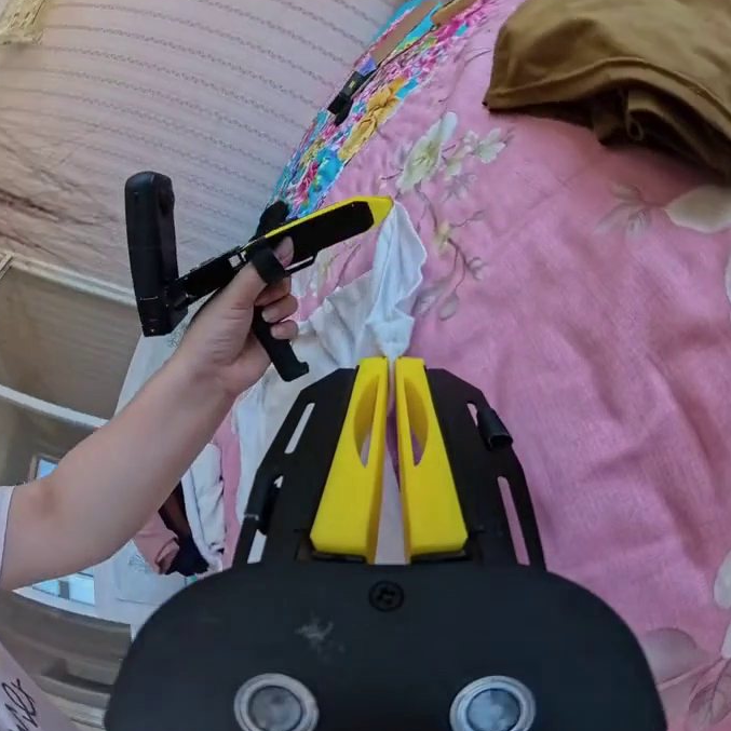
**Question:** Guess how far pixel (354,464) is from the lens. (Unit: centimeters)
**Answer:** 7.6

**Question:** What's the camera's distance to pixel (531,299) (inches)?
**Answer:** 6.1

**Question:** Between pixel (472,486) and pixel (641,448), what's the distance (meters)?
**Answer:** 0.091

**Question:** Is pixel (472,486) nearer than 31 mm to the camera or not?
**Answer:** no

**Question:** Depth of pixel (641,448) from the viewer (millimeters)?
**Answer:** 90

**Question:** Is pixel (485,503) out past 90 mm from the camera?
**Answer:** no

